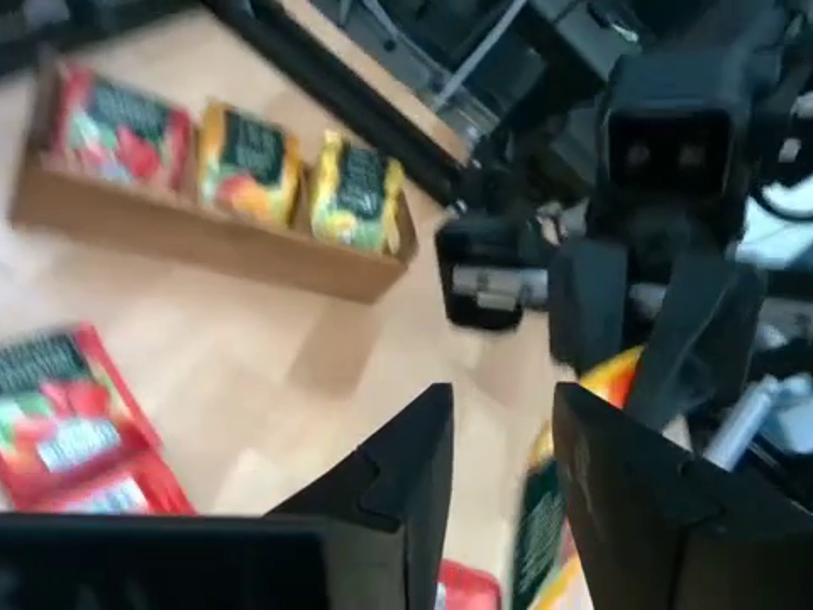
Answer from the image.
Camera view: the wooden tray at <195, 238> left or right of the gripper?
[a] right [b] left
b
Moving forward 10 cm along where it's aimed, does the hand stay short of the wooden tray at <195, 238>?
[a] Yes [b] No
a
